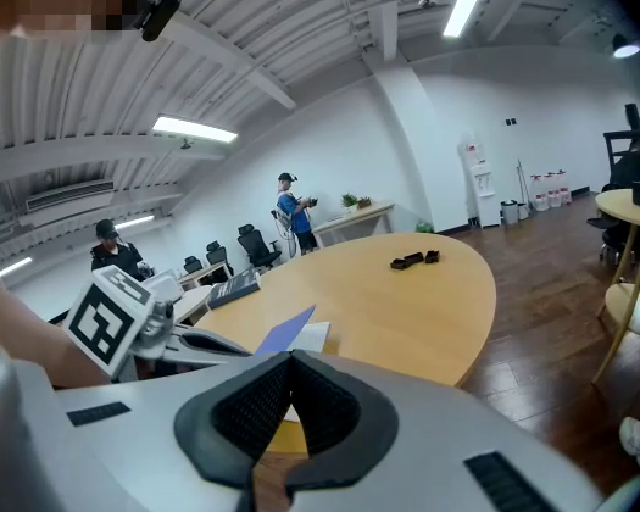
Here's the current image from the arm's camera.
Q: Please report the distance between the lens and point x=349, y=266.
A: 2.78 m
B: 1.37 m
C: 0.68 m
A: C
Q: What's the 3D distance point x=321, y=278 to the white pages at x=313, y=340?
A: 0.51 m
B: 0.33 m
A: B
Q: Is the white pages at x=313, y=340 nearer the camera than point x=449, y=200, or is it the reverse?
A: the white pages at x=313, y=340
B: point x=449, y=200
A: A
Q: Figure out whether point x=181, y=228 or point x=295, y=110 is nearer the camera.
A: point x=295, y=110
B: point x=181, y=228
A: A
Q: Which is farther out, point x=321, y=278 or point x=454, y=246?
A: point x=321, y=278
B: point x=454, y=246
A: A
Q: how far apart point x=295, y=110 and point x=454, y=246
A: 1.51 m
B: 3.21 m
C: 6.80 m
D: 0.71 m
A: B
